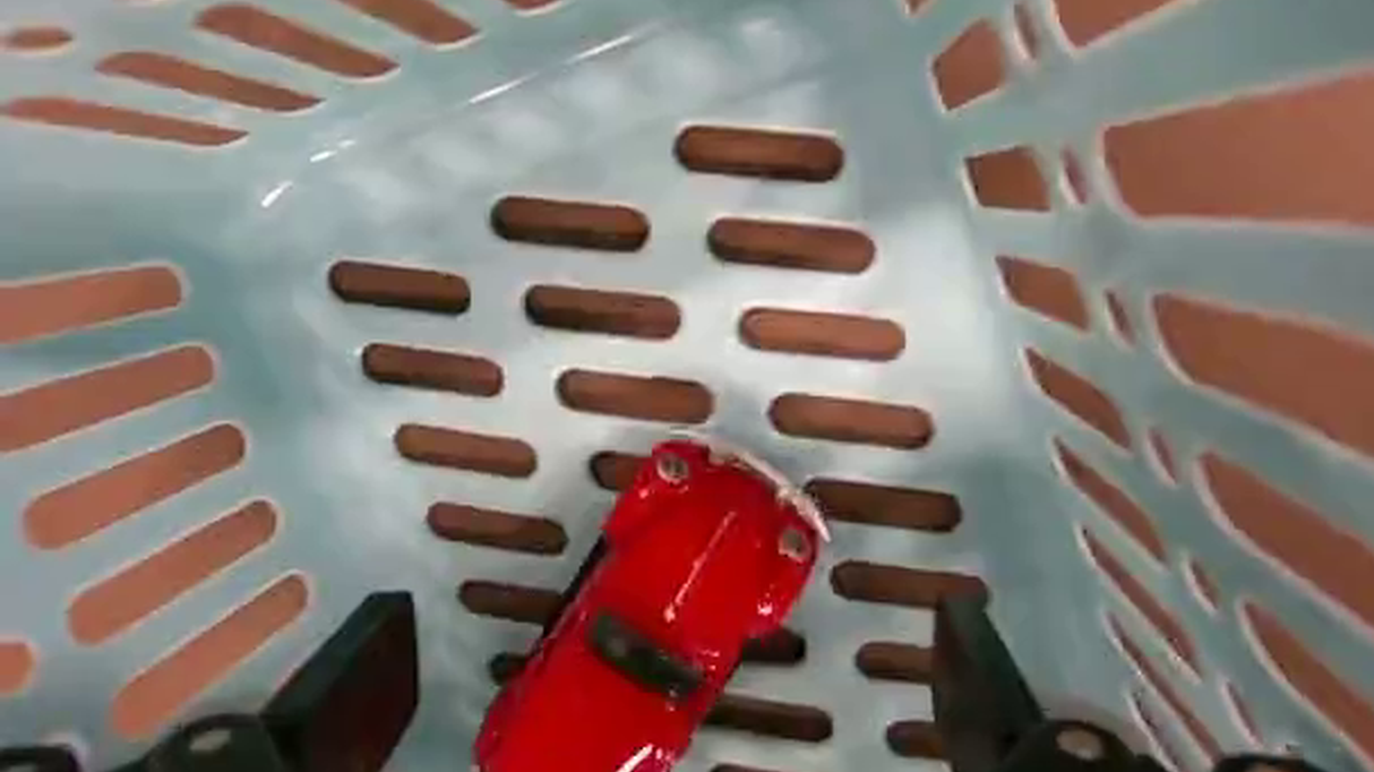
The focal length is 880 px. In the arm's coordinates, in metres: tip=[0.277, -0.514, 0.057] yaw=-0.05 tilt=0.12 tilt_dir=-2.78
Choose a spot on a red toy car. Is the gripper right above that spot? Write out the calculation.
Red toy car: pixel (643, 641)
Spot straight below the gripper: (699, 561)
Error right in the picture ≈ -0.010 m
Error up in the picture ≈ -0.015 m
Picture right, in the arm's axes = (cos(yaw), sin(yaw)) = (cos(-0.05), sin(-0.05)) = (0.999, -0.050)
Picture up, in the arm's axes = (-sin(yaw), cos(yaw)) = (0.050, 0.999)
Move = error right · picture right + error up · picture up = -0.010 · (0.999, -0.050) + (-0.015) · (0.050, 0.999) = (-0.011, -0.014) m
Goal = tip + move = (0.277, -0.514) + (-0.011, -0.014) = (0.266, -0.528) m
Length of the move = √((-0.011)² + (-0.014)²) = 0.018 m
Lined up (within 0.02 m)? 0.018 < 0.02, so yes
